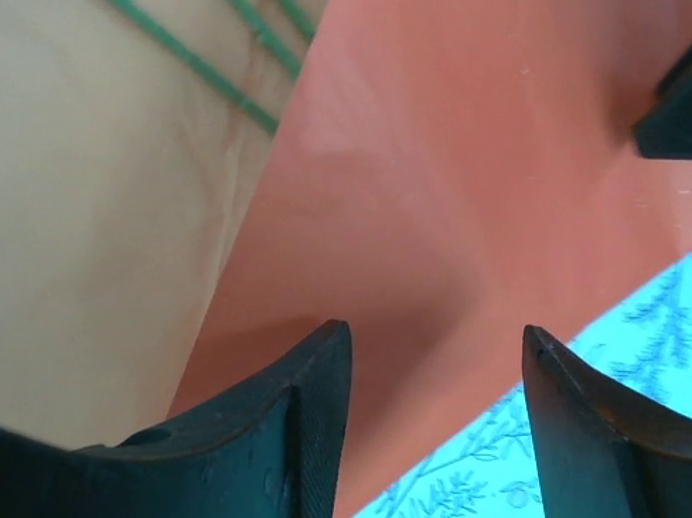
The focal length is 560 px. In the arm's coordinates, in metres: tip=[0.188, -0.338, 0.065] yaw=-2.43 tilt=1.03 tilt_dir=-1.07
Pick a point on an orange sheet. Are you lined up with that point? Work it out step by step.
Orange sheet: pixel (456, 193)
Going straight down, the gripper lands at: (389, 333)
Gap right in the picture ≈ 0.022 m
Gap up in the picture ≈ 0.051 m
Picture right, in the arm's axes = (cos(yaw), sin(yaw)) = (cos(-2.43), sin(-2.43)) = (-0.757, -0.653)
Picture up, in the arm's axes = (-sin(yaw), cos(yaw)) = (0.653, -0.757)
Move = gap right × picture right + gap up × picture up = 0.022 × (-0.757, -0.653) + 0.051 × (0.653, -0.757) = (0.017, -0.053) m
Goal = tip + move = (0.188, -0.338) + (0.017, -0.053) = (0.205, -0.391) m
Distance to move = √(0.017² + (-0.053)²) = 0.056 m
Lined up (within 0.02 m)? 0.056 ≥ 0.02, so no
